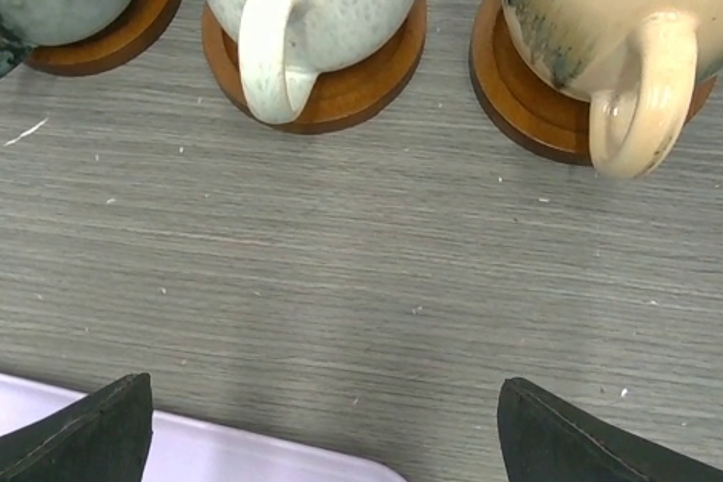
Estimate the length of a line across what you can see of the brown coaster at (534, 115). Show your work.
True span ≈ 8.2 cm
Edge pixels: (474, 22), (577, 164)
Span in the image = sqrt((577 - 474)^2 + (164 - 22)^2) = 175 px
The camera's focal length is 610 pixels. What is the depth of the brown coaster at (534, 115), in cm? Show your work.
Depth = focal length * true span / span in the image = 610 * 8.2 / 175 = 28.6 cm
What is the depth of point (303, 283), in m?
0.275
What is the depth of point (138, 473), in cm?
14.2
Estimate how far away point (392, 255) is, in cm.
27.3
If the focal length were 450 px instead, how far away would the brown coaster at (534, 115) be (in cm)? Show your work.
Depth = focal length * true span / span in the image = 450 * 8.2 / 175 = 21.1 cm
